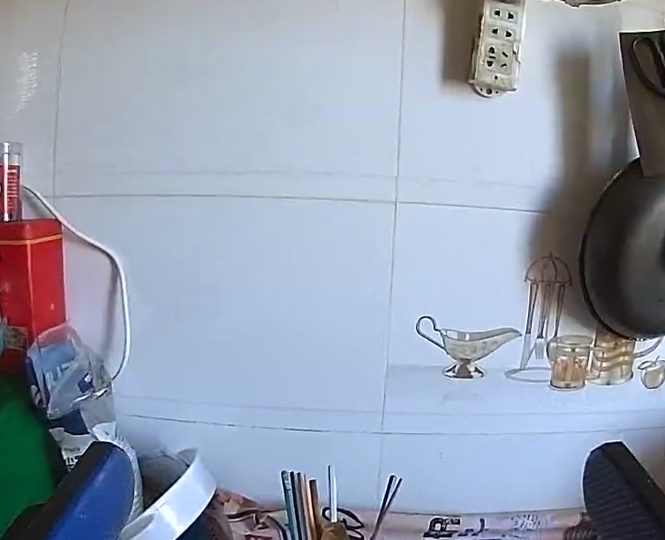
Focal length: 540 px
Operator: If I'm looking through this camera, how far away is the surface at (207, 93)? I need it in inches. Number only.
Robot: 24.3
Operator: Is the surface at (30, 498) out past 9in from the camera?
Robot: yep
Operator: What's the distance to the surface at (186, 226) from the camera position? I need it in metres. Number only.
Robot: 0.642
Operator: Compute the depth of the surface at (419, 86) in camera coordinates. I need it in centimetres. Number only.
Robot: 60.7
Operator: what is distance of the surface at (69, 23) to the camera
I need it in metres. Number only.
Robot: 0.605
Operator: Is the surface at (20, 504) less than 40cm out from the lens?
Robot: nope
